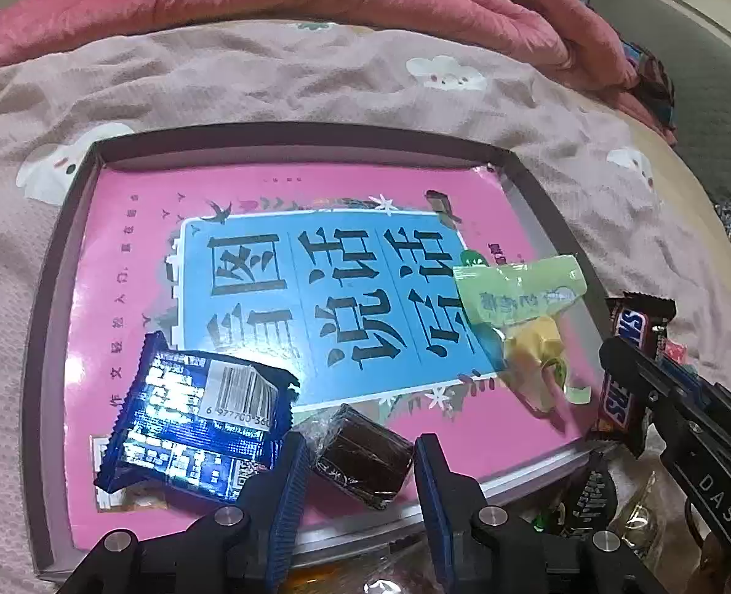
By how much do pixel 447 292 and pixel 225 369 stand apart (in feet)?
0.423

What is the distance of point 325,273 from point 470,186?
5.62 inches

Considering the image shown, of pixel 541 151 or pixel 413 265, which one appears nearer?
pixel 413 265

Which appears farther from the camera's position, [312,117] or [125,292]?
[312,117]

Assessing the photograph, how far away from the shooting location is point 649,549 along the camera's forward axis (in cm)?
11.1

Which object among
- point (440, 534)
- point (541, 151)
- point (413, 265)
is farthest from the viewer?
point (541, 151)

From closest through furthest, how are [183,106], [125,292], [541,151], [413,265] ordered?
[125,292] → [413,265] → [183,106] → [541,151]

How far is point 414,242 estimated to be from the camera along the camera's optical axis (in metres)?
0.223

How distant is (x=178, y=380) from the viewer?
0.395 ft

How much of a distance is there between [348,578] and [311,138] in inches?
9.30

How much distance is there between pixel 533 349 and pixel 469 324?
3.9cm

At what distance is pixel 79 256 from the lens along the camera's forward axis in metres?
0.156

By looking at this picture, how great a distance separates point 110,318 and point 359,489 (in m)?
0.135

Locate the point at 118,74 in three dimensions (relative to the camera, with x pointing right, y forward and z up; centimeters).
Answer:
(-21.1, 23.7, 20.3)

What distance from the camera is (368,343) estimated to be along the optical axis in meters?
0.176

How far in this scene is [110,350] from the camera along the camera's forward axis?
0.140m

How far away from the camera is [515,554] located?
0.191 feet

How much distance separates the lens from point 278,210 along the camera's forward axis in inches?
8.28

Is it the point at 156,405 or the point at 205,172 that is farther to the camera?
the point at 205,172

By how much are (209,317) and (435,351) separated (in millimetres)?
109

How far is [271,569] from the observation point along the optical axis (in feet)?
0.200

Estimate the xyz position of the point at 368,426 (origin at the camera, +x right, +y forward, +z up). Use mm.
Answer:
(1, 112, -40)

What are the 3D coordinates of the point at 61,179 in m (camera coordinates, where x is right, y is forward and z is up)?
(-0.192, 0.178, 0.083)
